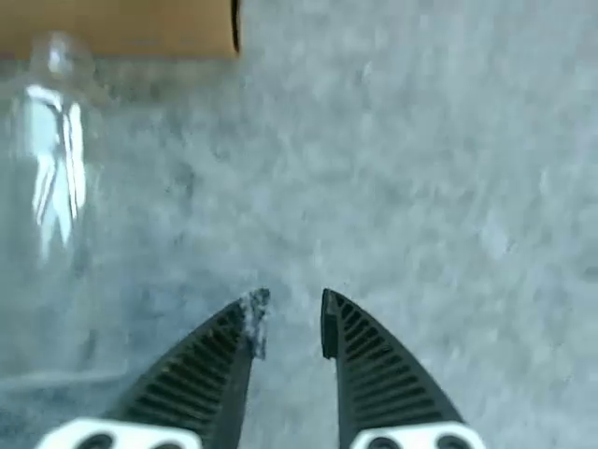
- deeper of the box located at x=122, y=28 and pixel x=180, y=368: The box located at x=122, y=28.
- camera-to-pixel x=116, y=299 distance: 0.14m.
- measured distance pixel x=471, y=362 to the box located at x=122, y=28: 0.17m.
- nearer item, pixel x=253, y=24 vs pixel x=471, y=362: Pixel x=471, y=362.
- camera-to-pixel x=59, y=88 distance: 0.16m.
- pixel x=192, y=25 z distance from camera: 0.15m.
